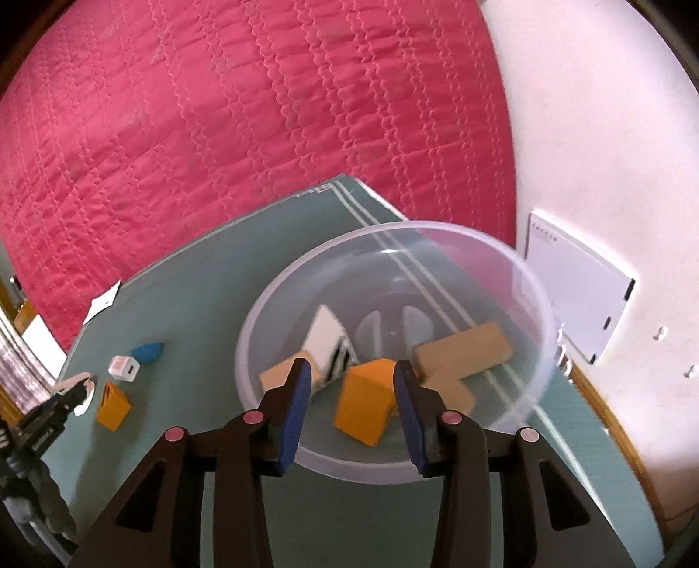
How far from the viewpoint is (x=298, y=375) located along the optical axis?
0.099 meters

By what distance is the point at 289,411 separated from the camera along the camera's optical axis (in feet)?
0.263

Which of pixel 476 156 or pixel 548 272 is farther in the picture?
pixel 548 272

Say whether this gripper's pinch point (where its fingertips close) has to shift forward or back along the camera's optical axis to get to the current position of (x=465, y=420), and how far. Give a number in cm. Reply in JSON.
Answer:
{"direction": "back", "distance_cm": 5.7}

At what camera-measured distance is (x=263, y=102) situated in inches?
16.84

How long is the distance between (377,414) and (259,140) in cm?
55.5

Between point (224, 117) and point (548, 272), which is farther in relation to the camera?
point (548, 272)

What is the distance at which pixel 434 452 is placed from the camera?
0.065 meters

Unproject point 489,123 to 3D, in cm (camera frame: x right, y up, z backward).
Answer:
(36.9, 45.6, -53.5)

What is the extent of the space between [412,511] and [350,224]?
335 millimetres

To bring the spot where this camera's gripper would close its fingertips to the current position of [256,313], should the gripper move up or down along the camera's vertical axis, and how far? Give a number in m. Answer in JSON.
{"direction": "up", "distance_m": 0.022}

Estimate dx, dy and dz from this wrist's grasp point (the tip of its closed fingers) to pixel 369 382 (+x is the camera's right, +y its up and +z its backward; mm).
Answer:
(9, -10, -12)

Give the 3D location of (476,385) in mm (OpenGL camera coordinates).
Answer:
(80, -56, -150)

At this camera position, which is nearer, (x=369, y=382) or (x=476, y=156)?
(x=369, y=382)

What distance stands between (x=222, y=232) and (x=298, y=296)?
1.190 feet

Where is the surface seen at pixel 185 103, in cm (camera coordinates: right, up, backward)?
(-34.4, 40.2, -37.5)

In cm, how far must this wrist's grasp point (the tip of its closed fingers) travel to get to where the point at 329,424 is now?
5.7

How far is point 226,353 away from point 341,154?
1.579ft

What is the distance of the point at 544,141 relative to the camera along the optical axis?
485 mm

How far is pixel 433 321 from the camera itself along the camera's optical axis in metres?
0.198

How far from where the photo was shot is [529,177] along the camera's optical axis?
608 millimetres

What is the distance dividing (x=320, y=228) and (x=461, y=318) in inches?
9.81

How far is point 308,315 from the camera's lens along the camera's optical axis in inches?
9.32

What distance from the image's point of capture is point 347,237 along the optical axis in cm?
26.0

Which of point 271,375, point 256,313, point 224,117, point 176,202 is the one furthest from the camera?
point 176,202

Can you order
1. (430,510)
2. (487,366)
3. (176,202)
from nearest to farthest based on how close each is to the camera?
(430,510) < (487,366) < (176,202)

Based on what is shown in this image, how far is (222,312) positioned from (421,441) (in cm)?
27.8
